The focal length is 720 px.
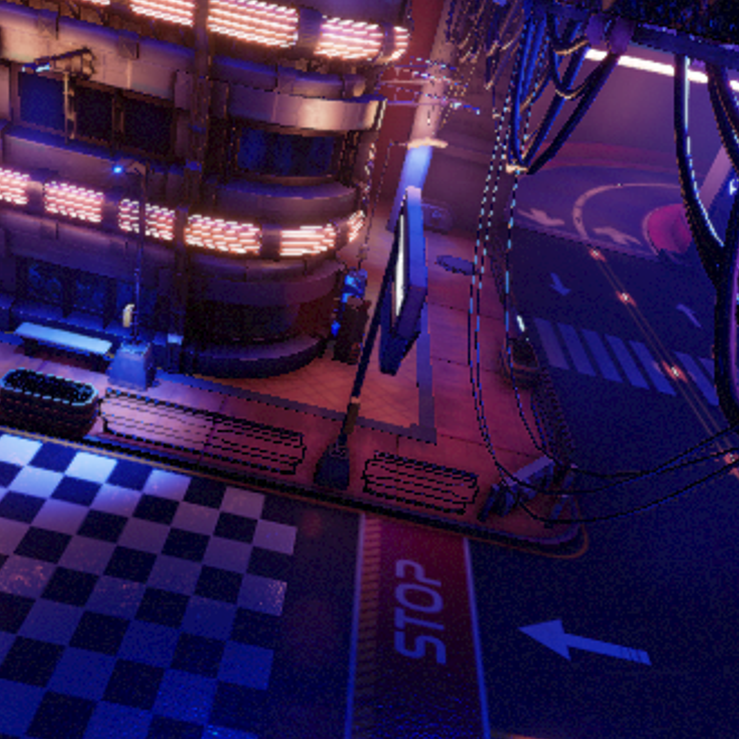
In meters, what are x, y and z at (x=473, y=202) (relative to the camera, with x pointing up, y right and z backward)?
(8.40, 5.28, -39.71)

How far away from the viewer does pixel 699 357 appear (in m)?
32.7

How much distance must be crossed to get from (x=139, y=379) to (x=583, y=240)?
32.8m

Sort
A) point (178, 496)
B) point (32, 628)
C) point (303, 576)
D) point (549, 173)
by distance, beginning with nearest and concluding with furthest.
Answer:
point (32, 628) → point (303, 576) → point (178, 496) → point (549, 173)

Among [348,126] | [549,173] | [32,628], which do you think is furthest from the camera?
[549,173]

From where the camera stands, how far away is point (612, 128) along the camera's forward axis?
72254 millimetres

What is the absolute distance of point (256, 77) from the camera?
17.3m

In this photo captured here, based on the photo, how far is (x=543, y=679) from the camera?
46.3 feet

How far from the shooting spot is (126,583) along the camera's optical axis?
44.1ft

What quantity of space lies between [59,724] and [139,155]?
13549 millimetres

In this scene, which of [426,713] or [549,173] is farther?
[549,173]

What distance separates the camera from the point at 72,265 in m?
19.2

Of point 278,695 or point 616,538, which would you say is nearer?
point 278,695

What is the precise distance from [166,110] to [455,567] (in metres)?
13.1

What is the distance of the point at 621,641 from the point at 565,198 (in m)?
43.5

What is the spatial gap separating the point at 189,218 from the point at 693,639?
609 inches

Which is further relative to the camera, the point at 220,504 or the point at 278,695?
the point at 220,504

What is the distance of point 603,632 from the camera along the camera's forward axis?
15.8 m

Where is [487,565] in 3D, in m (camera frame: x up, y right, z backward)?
(-4.73, 2.75, -16.78)

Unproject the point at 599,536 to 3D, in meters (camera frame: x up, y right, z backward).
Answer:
(-4.51, 5.98, -18.99)

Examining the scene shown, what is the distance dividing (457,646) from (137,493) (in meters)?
7.82

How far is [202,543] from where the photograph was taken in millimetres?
14965

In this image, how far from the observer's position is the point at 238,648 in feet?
41.9
